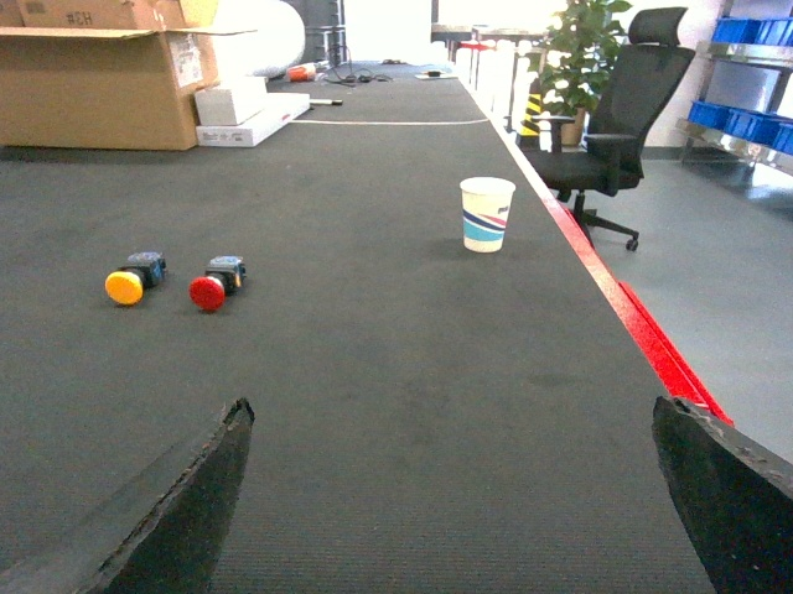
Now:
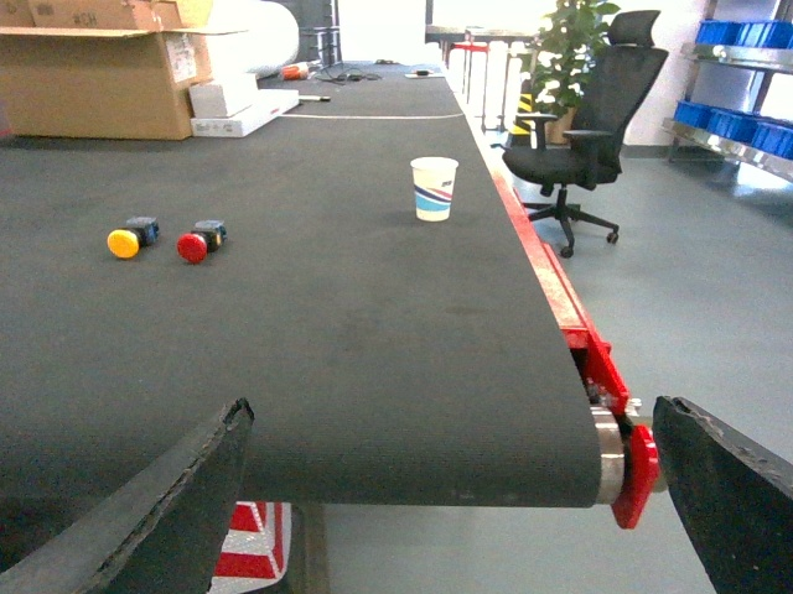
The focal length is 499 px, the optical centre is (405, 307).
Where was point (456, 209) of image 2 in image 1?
[509, 237]
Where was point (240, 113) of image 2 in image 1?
[250, 120]
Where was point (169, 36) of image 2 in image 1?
[172, 36]
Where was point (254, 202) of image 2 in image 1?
[274, 227]
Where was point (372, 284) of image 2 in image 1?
[429, 340]
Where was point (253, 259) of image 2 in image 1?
[280, 305]
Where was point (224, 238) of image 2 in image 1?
[244, 277]
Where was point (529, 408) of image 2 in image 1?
[674, 539]
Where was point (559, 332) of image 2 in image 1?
hidden
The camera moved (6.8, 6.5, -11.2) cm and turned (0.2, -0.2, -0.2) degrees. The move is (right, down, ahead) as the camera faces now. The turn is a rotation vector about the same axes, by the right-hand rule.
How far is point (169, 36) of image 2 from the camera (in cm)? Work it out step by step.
Same point in image 1: (172, 36)
Lens distortion: small
With the camera's turn undone = (172, 36) rotated by (-0.2, 0.2, 0.2) degrees = (175, 38)
Shift in x = 175 - 169 = 6 px, too small to triangulate
Depth by eye ~ 118.2 cm
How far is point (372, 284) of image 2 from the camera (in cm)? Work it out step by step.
Same point in image 1: (429, 340)
Lens distortion: small
With the camera's turn undone = (429, 340) rotated by (-0.2, 0.2, 0.2) degrees = (431, 342)
Shift in x = 431 - 372 = 59 px
Pixels from centre = 431 - 405 = 26 px
Depth = (focal length * move right - pixels from centre * move ahead) / shift = (499 * 6.8 - 26 * (-11.2)) / 59 = (3393.2 - (-291.2)) / 59 = 3684.4 / 59 = 62.4 cm
